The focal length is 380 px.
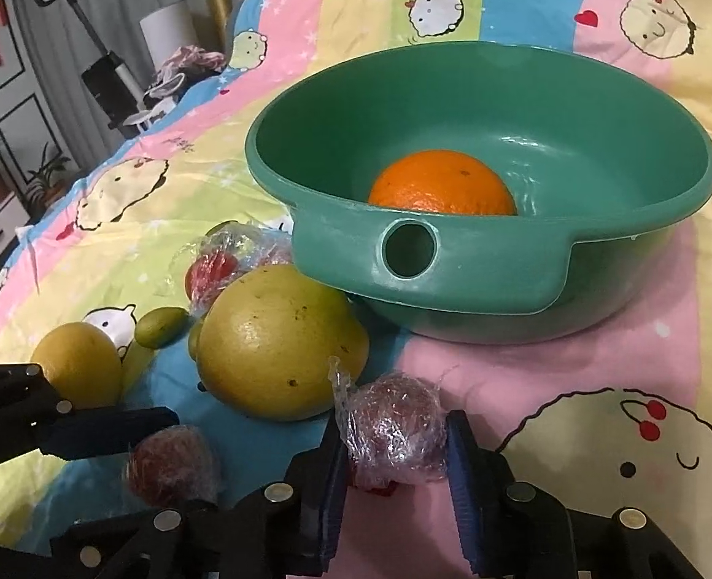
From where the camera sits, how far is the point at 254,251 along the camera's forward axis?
0.188 meters

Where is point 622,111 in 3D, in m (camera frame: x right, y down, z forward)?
(0.149, -0.109, 0.162)

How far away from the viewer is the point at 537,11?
321 millimetres

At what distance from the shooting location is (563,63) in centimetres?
18.4

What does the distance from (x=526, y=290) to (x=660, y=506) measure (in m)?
0.094

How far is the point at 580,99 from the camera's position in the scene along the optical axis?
0.611ft

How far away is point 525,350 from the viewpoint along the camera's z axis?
13.5 centimetres

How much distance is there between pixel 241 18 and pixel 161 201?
45.7 cm

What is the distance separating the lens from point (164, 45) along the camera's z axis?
894 mm

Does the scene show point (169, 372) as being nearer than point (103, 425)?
No

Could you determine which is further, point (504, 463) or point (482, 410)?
point (482, 410)

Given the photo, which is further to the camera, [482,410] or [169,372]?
[169,372]

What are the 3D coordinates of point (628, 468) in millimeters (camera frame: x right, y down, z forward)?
(91, 59, 92)

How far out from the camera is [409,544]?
0.317ft

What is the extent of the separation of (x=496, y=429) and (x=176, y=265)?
21.4cm

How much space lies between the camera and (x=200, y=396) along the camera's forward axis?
155 mm

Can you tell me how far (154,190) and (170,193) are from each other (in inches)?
1.35

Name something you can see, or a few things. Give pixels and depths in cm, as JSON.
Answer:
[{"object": "orange", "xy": [442, 188], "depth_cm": 14.0}, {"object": "basin", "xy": [634, 248], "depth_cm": 8.3}]
